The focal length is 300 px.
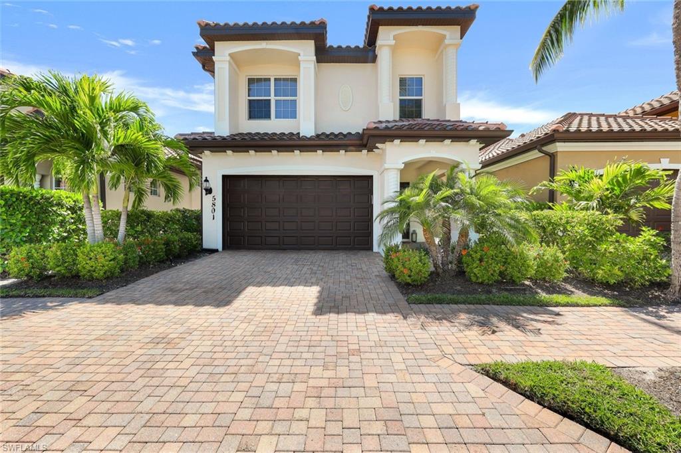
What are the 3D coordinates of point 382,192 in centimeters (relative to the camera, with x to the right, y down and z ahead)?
(141, -114, 996)

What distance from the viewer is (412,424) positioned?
7.92 ft

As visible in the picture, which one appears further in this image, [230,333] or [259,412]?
[230,333]

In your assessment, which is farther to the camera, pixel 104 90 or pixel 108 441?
pixel 104 90

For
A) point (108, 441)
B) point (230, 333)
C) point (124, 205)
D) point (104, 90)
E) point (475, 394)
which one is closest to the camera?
point (108, 441)

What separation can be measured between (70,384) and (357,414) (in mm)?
2819

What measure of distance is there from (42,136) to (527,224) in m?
9.68

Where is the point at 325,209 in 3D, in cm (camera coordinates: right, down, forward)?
(-56, -63, 1117)

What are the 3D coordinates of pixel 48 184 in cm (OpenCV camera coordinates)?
(-1194, -172, 1220)

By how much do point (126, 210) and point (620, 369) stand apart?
9.81 m

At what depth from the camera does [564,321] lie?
459 centimetres

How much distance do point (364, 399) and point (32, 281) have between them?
7.92 meters

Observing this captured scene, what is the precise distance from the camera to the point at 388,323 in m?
4.42

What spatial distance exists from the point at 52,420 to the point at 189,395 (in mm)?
1016

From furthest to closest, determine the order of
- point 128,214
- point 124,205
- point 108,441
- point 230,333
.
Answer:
point 128,214 → point 124,205 → point 230,333 → point 108,441

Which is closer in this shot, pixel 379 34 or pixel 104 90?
pixel 104 90

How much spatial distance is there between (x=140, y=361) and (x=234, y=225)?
325 inches

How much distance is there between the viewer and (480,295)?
18.4ft

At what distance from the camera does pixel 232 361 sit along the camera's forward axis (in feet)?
11.1

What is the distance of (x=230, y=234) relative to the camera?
11312 mm

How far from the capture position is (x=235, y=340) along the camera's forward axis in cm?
390

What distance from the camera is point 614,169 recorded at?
6.84 meters

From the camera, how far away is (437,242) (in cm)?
726
